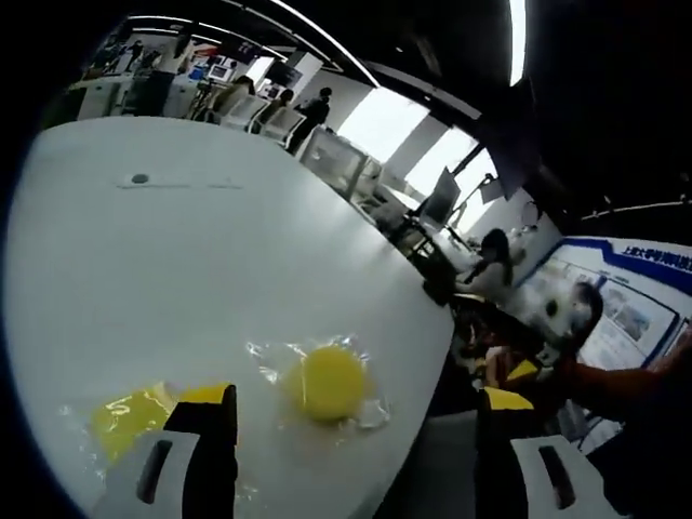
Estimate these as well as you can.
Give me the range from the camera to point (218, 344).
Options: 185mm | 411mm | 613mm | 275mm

185mm

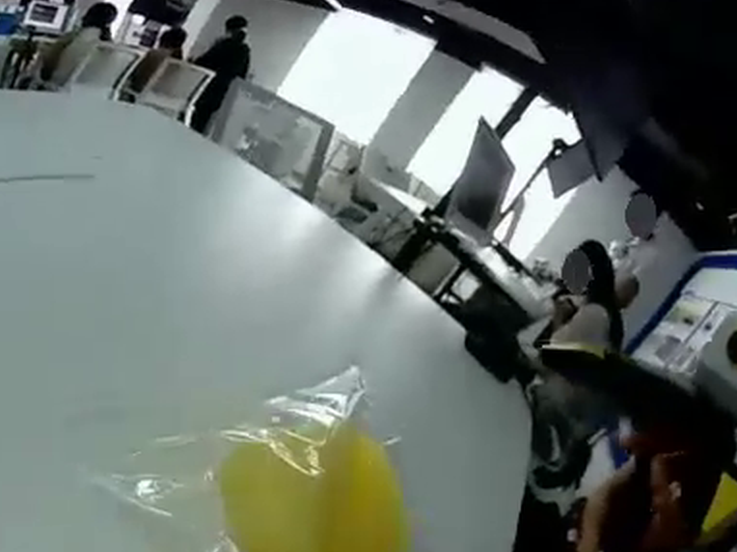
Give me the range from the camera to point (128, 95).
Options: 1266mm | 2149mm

2149mm

